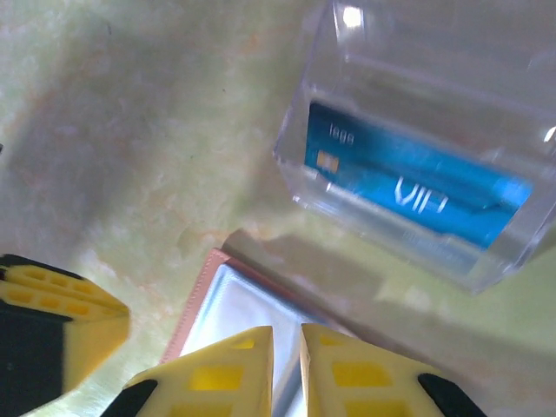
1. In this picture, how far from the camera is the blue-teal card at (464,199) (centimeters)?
12.7 centimeters
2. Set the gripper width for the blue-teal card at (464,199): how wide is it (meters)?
0.032 meters
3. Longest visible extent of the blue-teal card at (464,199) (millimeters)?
86 millimeters
